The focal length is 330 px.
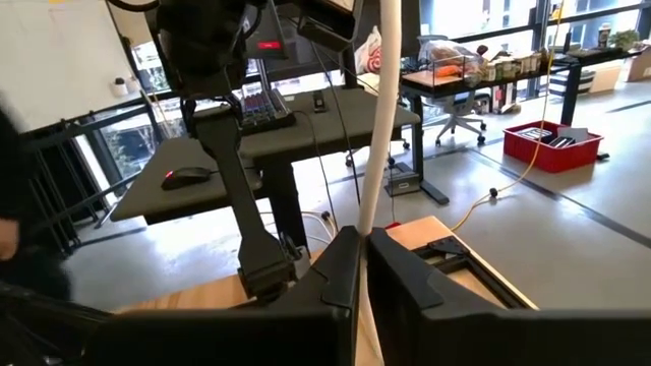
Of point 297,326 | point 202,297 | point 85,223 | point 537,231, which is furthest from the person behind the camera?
point 85,223

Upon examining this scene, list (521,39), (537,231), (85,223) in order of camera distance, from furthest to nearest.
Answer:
1. (521,39)
2. (85,223)
3. (537,231)

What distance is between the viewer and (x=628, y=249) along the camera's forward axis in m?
1.655

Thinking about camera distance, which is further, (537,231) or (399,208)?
(399,208)

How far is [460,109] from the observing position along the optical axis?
3115 mm

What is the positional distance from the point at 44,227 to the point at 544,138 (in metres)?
3.637

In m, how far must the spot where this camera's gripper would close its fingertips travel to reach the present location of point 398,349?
0.042

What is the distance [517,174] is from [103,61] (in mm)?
3137

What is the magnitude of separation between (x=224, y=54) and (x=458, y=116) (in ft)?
10.822

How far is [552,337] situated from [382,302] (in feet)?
0.162

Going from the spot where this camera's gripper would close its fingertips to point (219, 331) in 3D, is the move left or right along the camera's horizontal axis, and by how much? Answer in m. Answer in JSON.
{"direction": "left", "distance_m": 0.022}

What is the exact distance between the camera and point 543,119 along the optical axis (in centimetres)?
282.0

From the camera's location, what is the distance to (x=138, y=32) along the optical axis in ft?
8.355

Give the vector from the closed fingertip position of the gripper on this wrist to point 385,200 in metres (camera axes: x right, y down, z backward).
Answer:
(0.377, 0.105, -2.300)

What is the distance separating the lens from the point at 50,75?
203.2 cm

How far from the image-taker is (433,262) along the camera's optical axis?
625 millimetres

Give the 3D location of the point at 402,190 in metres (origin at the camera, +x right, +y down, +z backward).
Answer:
(0.530, 0.051, -2.479)

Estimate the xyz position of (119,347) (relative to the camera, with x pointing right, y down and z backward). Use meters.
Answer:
(-0.023, 0.018, -0.035)

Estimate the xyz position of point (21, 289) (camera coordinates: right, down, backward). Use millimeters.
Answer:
(-404, 137, -424)

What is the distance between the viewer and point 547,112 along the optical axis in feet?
10.492

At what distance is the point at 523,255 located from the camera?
5.669 ft

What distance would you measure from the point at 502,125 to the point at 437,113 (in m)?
0.682

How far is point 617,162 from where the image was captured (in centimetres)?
239.8

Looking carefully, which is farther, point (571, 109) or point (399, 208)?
point (571, 109)

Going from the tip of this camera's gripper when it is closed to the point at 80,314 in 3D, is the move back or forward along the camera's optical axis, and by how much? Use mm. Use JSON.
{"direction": "forward", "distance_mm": 340}

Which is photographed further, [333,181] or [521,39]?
[521,39]

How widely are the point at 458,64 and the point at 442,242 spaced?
1721 mm
